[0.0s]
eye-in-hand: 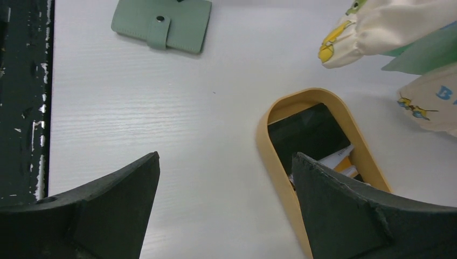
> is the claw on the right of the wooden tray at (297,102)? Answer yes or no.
No
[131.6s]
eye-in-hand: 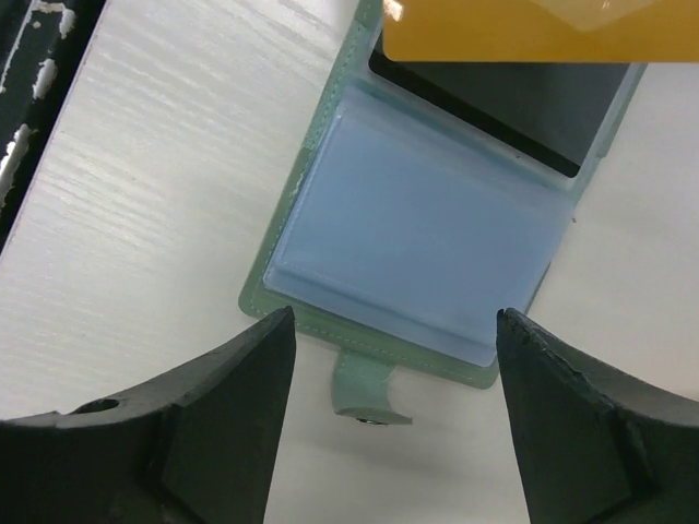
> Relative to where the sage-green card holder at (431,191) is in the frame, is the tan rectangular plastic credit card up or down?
up
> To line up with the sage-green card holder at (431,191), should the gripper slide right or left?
right
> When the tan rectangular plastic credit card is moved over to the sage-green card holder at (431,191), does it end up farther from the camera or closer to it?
farther
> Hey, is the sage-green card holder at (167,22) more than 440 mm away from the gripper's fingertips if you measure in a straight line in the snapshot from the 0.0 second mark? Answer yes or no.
No
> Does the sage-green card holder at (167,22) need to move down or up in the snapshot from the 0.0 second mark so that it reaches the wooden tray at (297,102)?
down
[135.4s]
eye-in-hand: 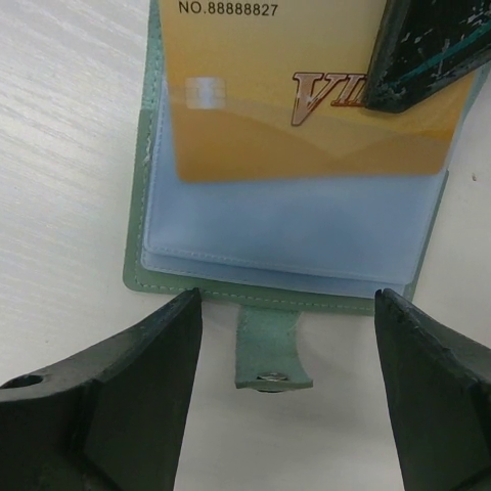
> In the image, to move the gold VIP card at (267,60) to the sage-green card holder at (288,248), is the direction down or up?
down
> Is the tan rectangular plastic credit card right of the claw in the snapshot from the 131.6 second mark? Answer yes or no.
Yes
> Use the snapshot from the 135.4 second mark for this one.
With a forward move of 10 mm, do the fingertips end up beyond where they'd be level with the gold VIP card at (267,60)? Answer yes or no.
No
